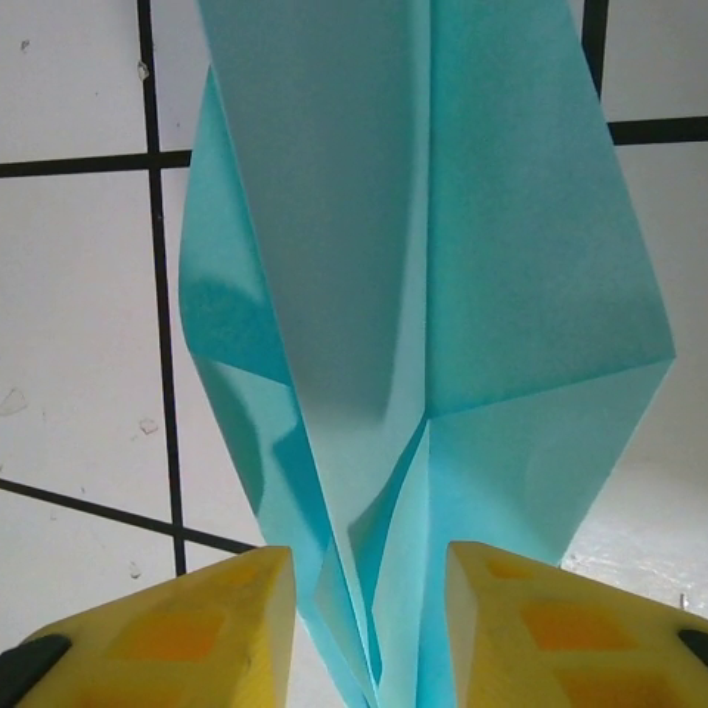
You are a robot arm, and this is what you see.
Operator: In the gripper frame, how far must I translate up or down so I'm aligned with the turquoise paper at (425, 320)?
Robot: 2.8 centimetres up.
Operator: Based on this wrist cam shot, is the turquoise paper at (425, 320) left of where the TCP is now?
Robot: No.
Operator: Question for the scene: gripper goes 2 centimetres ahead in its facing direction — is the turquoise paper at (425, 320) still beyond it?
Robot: Yes.
